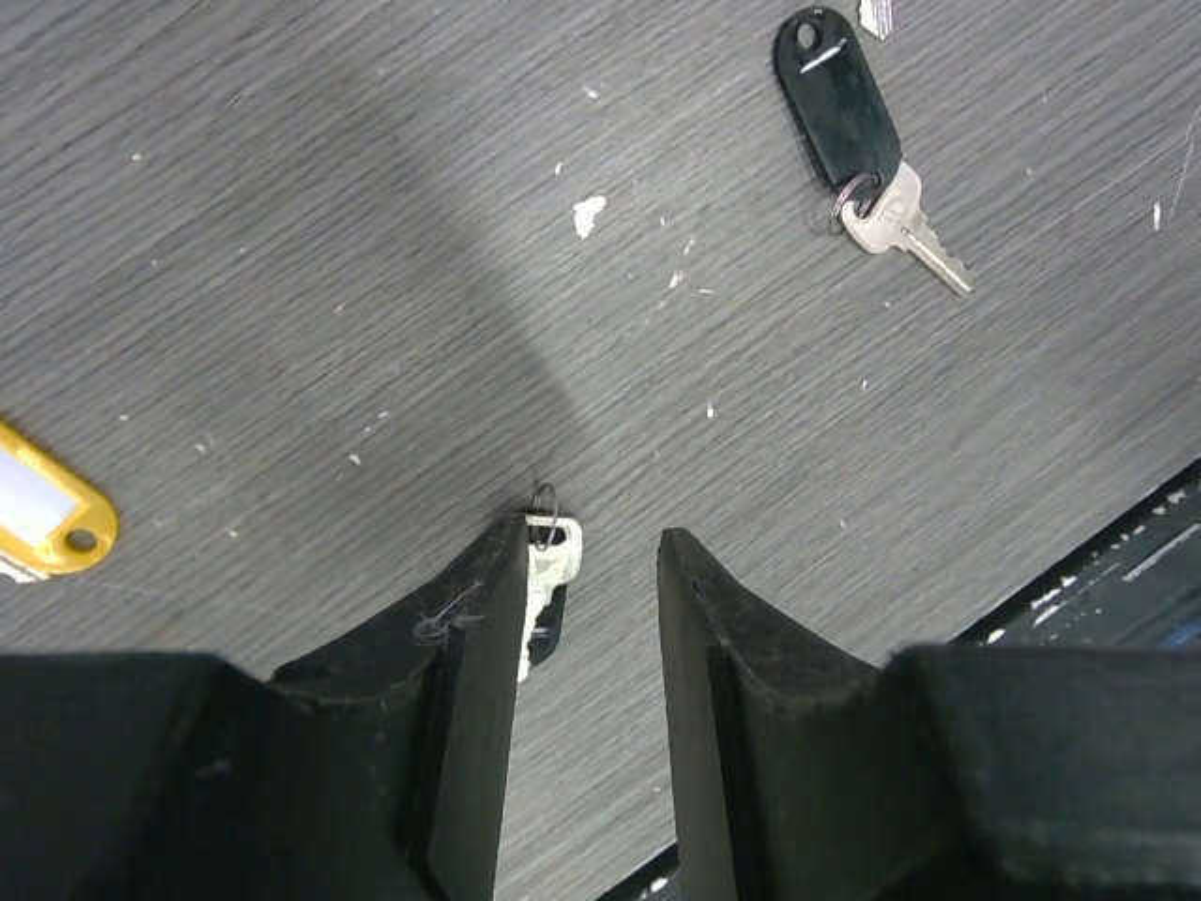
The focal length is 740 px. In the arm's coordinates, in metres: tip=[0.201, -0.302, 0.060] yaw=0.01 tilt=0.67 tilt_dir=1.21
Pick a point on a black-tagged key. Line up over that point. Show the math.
Black-tagged key: at (822, 74)
Going straight down, the gripper lands at: (540, 468)
Error right in the image ≈ 0.071 m
Error up in the image ≈ 0.100 m
Image right, in the arm's axes = (cos(yaw), sin(yaw)) = (cos(0.01), sin(0.01)) = (1.000, 0.010)
Image up, in the arm's axes = (-sin(yaw), cos(yaw)) = (-0.010, 1.000)
Move = error right × image right + error up × image up = 0.071 × (1.000, 0.010) + 0.100 × (-0.010, 1.000) = (0.070, 0.101) m
Goal = tip + move = (0.201, -0.302) + (0.070, 0.101) = (0.271, -0.201) m
Distance to move = √(0.070² + 0.101²) = 0.123 m
Lined up before moving (within 0.02 m)? 0.123 ≥ 0.02, so no
